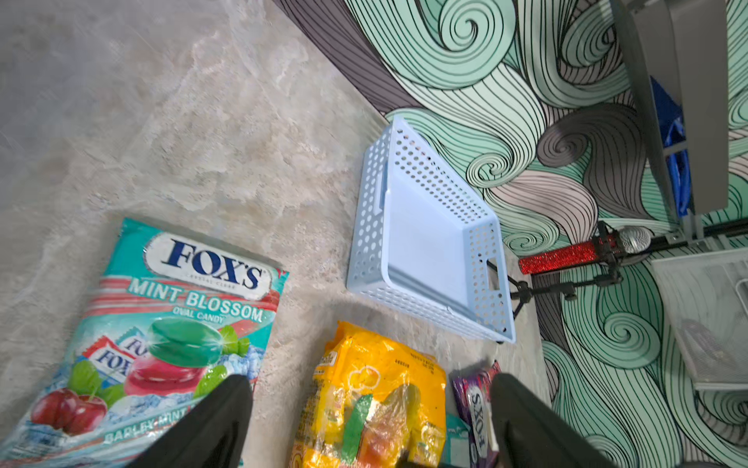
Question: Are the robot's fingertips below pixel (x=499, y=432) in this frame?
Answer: no

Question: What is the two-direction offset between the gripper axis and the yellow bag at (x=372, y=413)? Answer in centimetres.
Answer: right 0.3 cm / down 17.3 cm

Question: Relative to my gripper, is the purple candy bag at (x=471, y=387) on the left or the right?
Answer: right

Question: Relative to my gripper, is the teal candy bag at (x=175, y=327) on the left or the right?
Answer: left

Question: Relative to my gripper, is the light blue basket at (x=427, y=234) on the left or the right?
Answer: right

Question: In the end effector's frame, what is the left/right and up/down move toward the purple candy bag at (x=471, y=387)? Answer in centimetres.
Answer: right 17.2 cm / down 32.0 cm

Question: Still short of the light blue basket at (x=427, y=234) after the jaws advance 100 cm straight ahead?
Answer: no

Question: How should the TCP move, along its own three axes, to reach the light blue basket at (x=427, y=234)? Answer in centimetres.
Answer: right 11.2 cm / down 13.6 cm / forward 39.3 cm

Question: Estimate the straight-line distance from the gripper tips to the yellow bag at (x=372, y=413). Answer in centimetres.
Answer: approx. 19.7 cm

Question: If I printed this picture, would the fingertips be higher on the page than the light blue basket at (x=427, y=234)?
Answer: no

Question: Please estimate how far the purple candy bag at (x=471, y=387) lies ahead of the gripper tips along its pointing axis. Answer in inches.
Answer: approx. 8.8 in

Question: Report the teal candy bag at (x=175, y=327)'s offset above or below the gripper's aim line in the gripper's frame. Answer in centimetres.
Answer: down 5.8 cm

